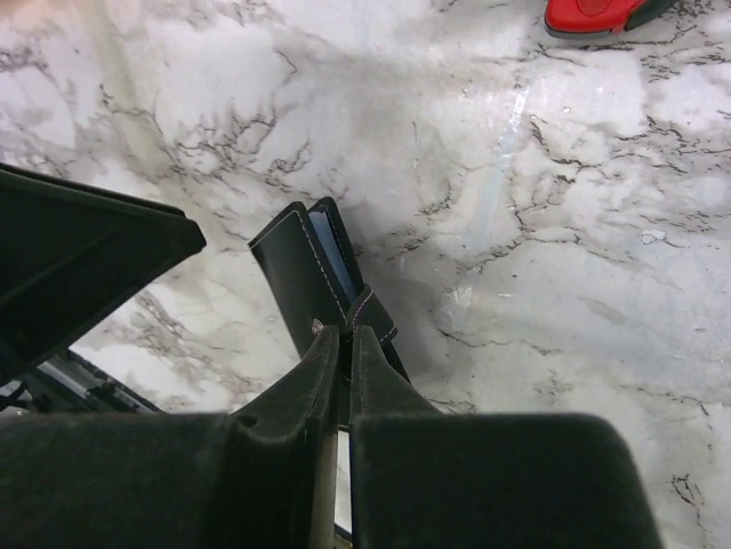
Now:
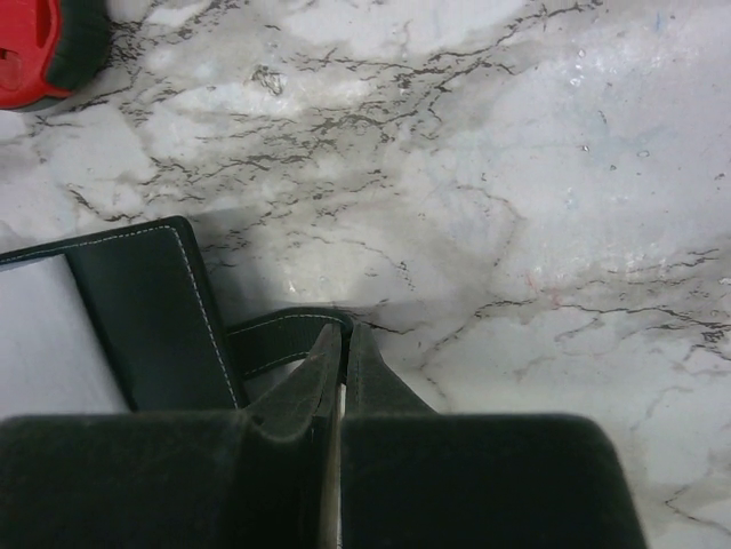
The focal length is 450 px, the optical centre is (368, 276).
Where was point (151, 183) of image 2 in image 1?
[630, 140]
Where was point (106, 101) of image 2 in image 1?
[630, 49]
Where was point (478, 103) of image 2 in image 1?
out of view
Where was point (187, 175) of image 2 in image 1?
[681, 144]
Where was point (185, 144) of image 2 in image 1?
[699, 114]
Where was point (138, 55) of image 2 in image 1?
[701, 13]
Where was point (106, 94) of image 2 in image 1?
[635, 42]
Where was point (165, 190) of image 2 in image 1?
[643, 152]
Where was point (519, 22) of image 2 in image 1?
out of view
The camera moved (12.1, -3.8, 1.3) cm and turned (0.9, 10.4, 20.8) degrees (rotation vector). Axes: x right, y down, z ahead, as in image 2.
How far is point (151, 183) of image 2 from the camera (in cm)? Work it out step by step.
In image 1: (630, 140)
Lens distortion: small
With the camera's turn undone = (630, 140) rotated by (-0.9, -10.4, -20.8) degrees = (474, 93)
Disparity in x = 474 - 151 = 323 px
Pixels from centre = 474 - 368 = 106 px
Depth = (focal length * move right - pixels from centre * move ahead) / disparity = (450 * 12.1 - 106 * 1.3) / 323 = (5445 - 137.8) / 323 = 5307.2 / 323 = 16.4 cm
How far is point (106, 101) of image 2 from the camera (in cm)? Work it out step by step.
In image 1: (630, 49)
Lens distortion: small
With the camera's turn undone = (630, 49) rotated by (-0.9, -10.4, -20.8) degrees = (444, 14)
Disparity in x = 444 - 106 = 338 px
Pixels from centre = 444 - 368 = 76 px
Depth = (focal length * move right - pixels from centre * move ahead) / disparity = (450 * 12.1 - 76 * 1.3) / 338 = (5445 - 98.8) / 338 = 5346.2 / 338 = 15.8 cm
